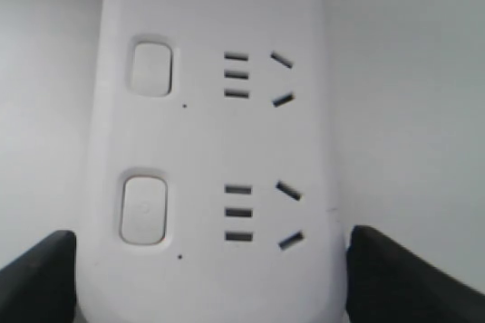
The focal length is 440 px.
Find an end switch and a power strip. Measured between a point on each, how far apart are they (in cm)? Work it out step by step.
End switch: at (143, 209), depth ≈ 11.6 cm
Power strip: at (209, 270), depth ≈ 11.3 cm
Gap across the image ≈ 2.3 cm
Depth gap = 11.6 − 11.3 = 0.3 cm
Distance = √(gap across the image² + depth gap²) = √(2.3² + 0.3²) = 2.3 cm
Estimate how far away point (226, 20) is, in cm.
14.0
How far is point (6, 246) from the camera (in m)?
0.134
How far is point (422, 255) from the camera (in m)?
0.156
